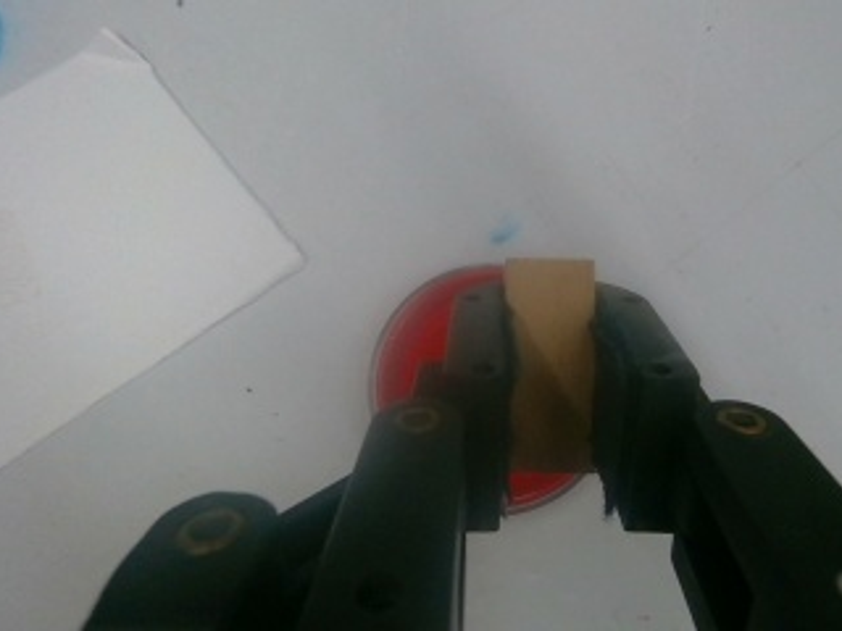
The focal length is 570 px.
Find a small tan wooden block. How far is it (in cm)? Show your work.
Location: (548, 285)
Edges: (549, 261), (549, 469)
Apparent size = 469 - 261 = 208 px
Actual size ~ 3.5 cm
Depth = focal length * actual size / apparent size = 570 * 3.5 / 208 = 9.6 cm
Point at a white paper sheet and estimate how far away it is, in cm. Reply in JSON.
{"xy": [114, 243], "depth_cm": 18.8}
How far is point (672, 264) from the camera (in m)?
0.215
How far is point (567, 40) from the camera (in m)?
0.228
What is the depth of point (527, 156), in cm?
21.5
